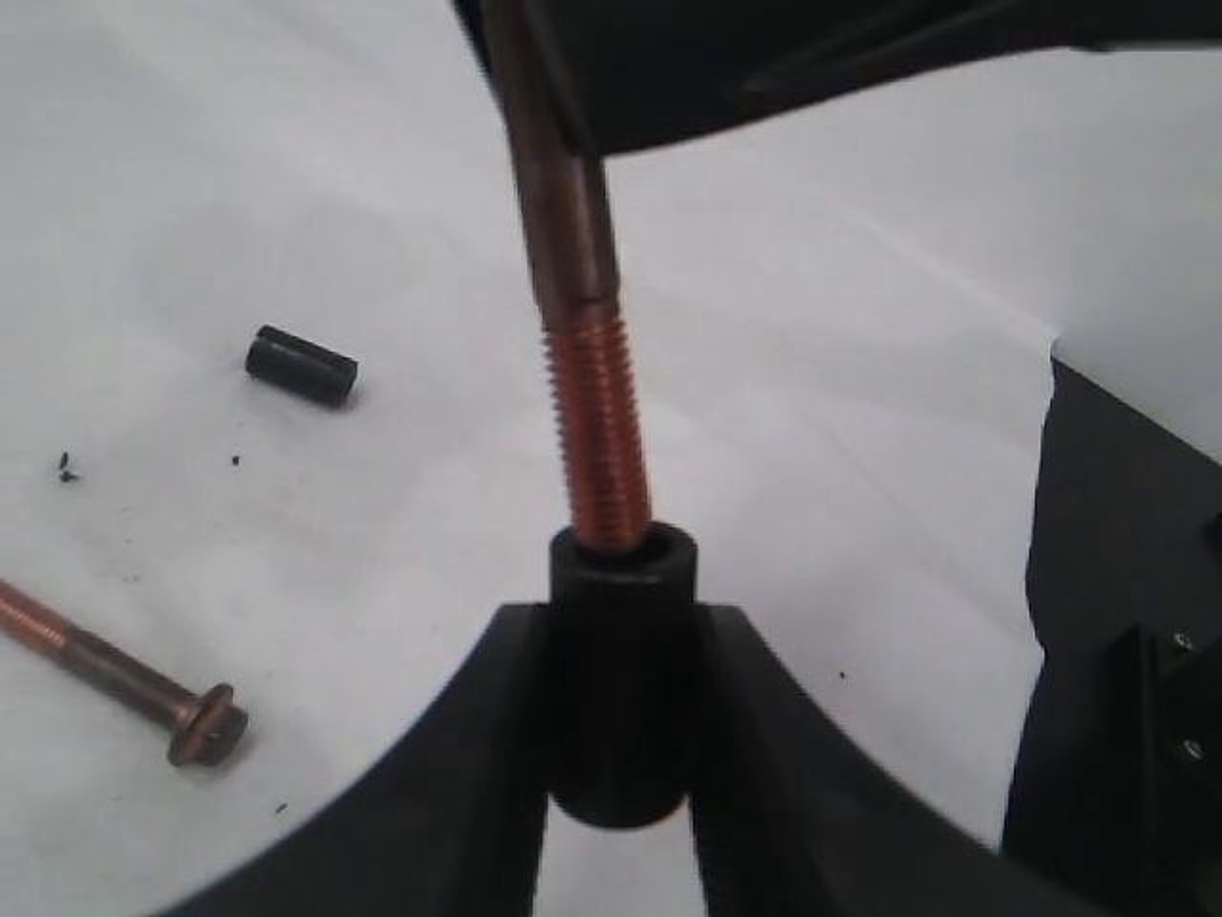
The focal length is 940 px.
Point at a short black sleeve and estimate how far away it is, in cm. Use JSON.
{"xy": [623, 713], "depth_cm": 10.5}
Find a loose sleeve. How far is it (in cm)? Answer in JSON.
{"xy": [302, 365], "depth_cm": 32.7}
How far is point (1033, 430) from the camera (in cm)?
55.9
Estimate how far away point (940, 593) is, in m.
0.402
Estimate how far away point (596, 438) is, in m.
0.101
